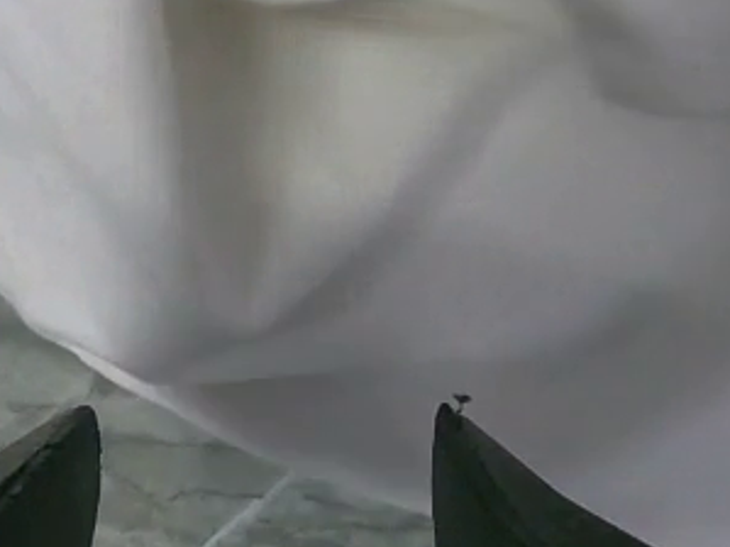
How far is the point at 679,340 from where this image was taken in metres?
0.16

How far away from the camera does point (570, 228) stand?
0.16 m

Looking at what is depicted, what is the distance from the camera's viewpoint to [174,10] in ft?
0.45

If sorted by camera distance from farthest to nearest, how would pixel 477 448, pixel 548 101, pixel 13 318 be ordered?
pixel 13 318 > pixel 548 101 > pixel 477 448

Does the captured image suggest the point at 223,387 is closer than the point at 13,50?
No

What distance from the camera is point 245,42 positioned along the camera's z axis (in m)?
0.14

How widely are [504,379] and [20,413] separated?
90mm

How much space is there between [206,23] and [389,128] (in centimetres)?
3.1

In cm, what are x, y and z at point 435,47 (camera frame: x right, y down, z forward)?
(1.0, -3.3, 14.3)

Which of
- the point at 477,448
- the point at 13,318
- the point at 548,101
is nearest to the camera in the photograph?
the point at 477,448

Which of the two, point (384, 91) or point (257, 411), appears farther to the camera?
point (257, 411)

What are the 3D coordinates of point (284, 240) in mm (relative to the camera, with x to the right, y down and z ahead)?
(-13, -5, 152)

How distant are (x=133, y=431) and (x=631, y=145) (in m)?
0.10

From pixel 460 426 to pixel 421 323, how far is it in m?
0.03

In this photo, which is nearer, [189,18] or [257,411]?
[189,18]

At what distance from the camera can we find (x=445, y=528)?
0.13 m

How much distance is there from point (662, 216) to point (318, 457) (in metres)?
0.07

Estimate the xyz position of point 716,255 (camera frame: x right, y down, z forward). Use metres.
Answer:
(0.056, -0.003, 0.157)

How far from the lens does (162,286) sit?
147 mm

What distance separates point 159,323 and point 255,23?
0.159ft

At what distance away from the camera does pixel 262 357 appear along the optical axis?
16.6cm

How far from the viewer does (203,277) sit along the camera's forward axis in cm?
14.9

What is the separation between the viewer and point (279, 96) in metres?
0.15
